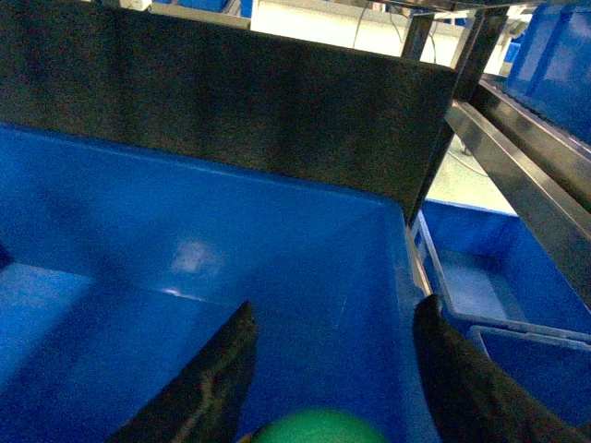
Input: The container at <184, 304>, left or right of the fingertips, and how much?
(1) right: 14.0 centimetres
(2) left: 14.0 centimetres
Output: 2
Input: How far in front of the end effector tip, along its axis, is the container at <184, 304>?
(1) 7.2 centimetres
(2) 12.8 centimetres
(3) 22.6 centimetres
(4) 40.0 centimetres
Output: 3
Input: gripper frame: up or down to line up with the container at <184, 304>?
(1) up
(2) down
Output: 2
